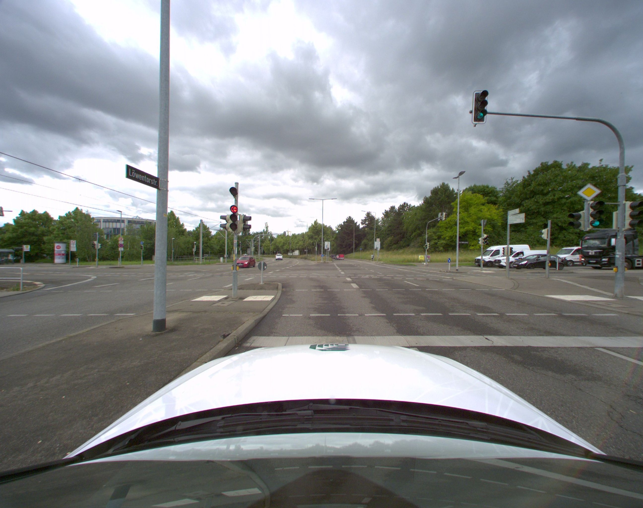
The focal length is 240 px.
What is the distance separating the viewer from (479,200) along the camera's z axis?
45778 millimetres

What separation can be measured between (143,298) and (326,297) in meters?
6.47

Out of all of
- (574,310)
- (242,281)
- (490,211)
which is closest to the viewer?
(574,310)

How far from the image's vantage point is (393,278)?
1460cm

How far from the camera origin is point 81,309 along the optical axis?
690 cm

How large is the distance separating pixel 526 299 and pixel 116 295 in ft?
47.7

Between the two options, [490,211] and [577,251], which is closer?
[577,251]

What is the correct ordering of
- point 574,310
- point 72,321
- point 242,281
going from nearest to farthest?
point 72,321 → point 574,310 → point 242,281

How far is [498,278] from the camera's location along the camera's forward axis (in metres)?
14.0

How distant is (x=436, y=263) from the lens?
34.7 metres

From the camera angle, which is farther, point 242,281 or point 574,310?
point 242,281

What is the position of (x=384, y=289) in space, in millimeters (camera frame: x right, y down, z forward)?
(2496, 1528, 10238)

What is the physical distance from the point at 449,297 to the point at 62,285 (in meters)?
18.5

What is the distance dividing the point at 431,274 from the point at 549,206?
1623 inches

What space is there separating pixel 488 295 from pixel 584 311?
2.58 m

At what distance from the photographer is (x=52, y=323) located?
5.46 metres

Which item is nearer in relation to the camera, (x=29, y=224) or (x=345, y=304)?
(x=345, y=304)

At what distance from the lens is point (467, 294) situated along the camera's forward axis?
864 centimetres

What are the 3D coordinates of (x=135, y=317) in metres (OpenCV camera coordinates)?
(-4.34, 1.46, 5.47)

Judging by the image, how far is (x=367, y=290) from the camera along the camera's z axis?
32.4 feet

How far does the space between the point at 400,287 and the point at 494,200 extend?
59521 millimetres

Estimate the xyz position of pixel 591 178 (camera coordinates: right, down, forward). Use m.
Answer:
(44.73, -12.37, 40.61)

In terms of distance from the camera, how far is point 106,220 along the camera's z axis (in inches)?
2721
